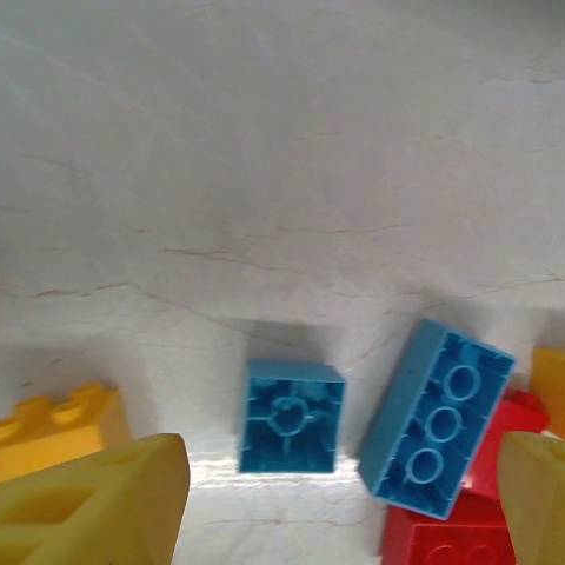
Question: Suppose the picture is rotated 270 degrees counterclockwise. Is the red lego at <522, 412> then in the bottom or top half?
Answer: bottom

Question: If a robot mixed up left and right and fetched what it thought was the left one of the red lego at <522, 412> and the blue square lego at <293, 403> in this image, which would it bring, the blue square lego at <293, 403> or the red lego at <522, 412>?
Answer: the red lego

